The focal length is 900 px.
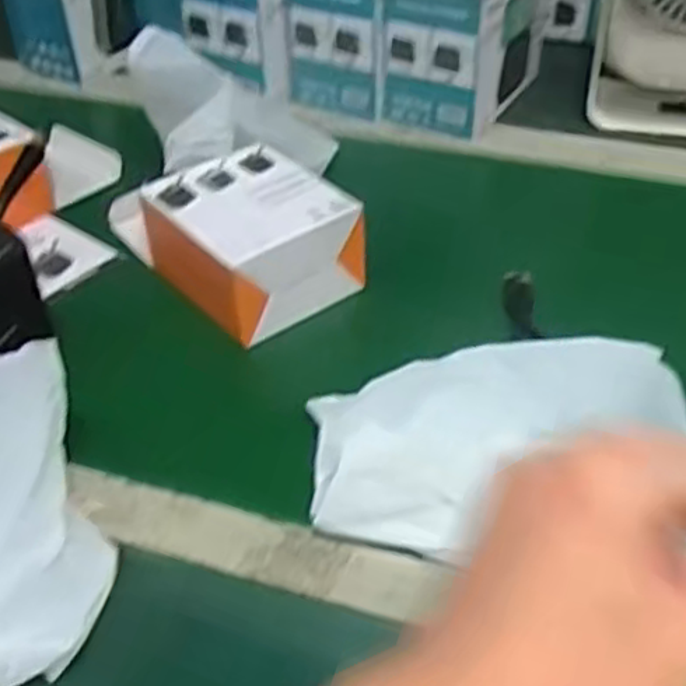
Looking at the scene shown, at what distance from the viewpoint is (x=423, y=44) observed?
717mm

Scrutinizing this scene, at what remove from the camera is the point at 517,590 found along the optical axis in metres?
0.22

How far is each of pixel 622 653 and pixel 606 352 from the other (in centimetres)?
28.0

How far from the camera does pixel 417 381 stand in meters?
0.46

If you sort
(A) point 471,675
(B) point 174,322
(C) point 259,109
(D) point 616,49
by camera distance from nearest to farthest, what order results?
(A) point 471,675
(B) point 174,322
(C) point 259,109
(D) point 616,49

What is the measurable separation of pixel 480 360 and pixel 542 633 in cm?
27.1

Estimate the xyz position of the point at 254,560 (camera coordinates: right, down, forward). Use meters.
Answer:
(-0.043, 0.105, 0.428)

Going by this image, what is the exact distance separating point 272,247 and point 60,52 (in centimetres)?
42.3

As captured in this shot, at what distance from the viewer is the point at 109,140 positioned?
0.87 meters

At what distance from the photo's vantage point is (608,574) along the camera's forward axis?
0.729 feet

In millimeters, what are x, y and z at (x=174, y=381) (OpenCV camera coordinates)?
(-106, 25, 564)

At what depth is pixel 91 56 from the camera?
0.83 m

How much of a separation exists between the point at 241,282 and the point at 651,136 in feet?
1.31

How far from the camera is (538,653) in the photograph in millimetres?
217

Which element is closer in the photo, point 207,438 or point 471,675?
point 471,675

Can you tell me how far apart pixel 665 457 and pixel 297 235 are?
1.095 feet

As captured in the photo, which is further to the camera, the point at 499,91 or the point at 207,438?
the point at 499,91

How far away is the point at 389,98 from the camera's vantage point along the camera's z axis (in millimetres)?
758

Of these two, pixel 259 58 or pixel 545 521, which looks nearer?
pixel 545 521

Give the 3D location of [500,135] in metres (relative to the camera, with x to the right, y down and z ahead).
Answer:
(0.129, -0.170, 0.745)

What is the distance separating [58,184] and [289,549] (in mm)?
413

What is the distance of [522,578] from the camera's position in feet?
0.73

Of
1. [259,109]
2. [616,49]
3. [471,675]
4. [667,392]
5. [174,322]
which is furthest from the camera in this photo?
[616,49]
